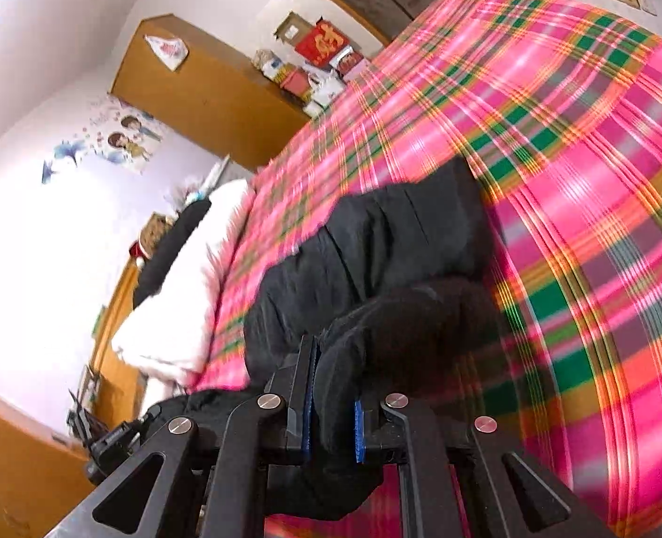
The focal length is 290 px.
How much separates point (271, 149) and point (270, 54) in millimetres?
951

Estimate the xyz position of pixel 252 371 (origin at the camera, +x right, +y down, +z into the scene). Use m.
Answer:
(-0.155, 0.202, 0.534)

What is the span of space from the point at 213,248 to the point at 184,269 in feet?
0.483

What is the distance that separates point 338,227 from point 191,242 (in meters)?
0.880

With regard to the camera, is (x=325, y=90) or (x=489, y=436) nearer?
(x=489, y=436)

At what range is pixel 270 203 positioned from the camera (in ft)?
3.562

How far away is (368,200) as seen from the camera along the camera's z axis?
1.333 feet

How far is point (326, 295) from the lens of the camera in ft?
1.231

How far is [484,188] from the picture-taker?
1.136 ft

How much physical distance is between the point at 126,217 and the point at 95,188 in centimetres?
35.2

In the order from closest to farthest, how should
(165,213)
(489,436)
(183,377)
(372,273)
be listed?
(489,436), (372,273), (183,377), (165,213)

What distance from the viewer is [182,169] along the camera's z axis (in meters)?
2.089

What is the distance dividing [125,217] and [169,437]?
203.4cm

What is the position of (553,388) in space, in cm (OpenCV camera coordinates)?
(20.2, 10.7, 18.8)

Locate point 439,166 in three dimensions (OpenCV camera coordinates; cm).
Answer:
(13.9, -13.1, 33.7)

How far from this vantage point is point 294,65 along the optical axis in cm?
216.5

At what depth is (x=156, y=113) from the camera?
2.014 metres

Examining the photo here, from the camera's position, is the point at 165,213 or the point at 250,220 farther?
the point at 165,213

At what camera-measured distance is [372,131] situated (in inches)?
26.95

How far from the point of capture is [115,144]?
1.688 metres

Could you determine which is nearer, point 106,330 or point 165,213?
point 106,330

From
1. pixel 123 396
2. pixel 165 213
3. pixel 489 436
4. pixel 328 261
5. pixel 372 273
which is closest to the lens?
pixel 489 436

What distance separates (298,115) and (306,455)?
2531 mm
